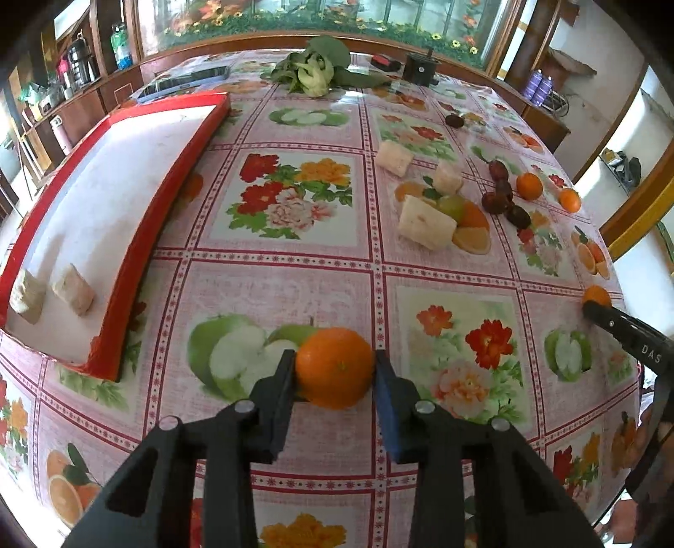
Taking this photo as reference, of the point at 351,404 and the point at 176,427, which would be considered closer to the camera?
the point at 176,427

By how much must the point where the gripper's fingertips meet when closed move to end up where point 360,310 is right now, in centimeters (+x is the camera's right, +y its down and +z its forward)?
(1.5, -2.4, 1.3)

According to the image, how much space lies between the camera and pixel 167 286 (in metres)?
0.135

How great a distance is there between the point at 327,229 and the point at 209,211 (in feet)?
0.278

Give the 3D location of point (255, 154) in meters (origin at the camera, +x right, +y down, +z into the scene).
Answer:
(-0.068, -0.117, 0.195)

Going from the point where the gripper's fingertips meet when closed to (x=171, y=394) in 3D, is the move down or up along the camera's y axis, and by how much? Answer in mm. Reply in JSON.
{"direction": "down", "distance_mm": 20}

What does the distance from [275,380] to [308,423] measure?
37 millimetres

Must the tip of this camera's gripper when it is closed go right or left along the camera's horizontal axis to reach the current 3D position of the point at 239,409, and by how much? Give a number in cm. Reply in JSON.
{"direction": "left", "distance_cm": 3.1}

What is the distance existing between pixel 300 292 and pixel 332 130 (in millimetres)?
179

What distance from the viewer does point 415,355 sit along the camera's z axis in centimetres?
13.5

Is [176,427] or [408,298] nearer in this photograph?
[176,427]

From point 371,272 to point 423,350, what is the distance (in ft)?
0.182

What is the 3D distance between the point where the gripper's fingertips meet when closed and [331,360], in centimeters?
3.1

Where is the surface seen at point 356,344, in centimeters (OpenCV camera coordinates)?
(0.9, 2.3, 10.7)

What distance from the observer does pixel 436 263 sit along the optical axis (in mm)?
165

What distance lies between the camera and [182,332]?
12.4 centimetres

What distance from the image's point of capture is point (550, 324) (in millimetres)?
157

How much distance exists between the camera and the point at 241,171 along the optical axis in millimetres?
184

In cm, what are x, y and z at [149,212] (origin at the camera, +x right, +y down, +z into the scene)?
(-11.3, -4.8, 12.4)

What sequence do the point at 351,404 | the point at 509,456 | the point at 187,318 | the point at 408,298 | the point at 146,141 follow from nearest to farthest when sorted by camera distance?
1. the point at 509,456
2. the point at 351,404
3. the point at 187,318
4. the point at 408,298
5. the point at 146,141

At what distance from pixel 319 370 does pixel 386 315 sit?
0.195 ft

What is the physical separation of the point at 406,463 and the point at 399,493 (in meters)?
0.059

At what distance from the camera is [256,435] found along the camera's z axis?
0.069 metres

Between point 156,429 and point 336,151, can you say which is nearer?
point 156,429

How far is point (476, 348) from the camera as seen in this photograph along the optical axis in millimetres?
141

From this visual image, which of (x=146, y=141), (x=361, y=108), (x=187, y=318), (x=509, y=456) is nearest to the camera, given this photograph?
(x=509, y=456)

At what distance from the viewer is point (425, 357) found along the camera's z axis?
0.135m
